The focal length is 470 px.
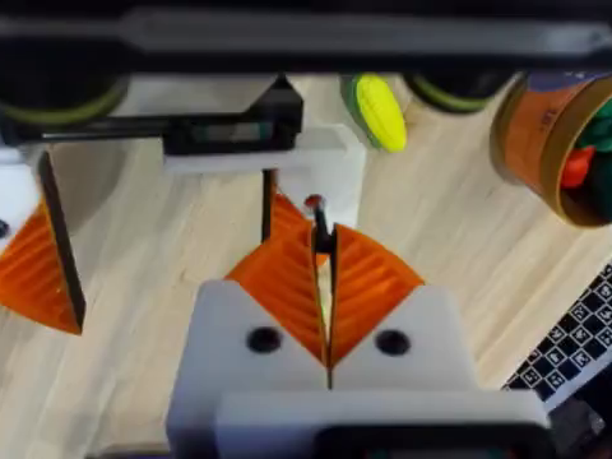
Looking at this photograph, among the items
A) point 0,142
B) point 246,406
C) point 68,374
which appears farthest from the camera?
point 68,374

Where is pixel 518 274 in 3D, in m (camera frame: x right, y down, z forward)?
(0.263, 0.056, 0.572)

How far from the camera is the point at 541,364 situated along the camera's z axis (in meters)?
1.529

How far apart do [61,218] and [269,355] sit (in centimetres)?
13.8

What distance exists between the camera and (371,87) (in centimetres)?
35.7

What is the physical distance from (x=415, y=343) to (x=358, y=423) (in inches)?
1.27

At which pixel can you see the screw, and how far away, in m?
(311,205), 0.214 m

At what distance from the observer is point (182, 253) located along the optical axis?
41.7 cm

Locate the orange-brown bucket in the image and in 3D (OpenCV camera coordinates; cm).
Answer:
[541,152], at (19.6, -6.4, 38.3)

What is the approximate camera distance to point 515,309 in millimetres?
606

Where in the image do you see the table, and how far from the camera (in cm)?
(158, 333), 45.6 cm

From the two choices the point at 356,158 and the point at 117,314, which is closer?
the point at 356,158

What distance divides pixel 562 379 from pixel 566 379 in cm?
1.1

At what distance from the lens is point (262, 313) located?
0.127 metres

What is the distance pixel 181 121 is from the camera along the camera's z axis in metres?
0.160

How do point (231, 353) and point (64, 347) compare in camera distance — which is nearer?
point (231, 353)

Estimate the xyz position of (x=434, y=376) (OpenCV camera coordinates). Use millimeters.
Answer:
(29, 34, 107)

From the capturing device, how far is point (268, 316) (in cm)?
12.5

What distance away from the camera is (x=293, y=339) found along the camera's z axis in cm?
11.9
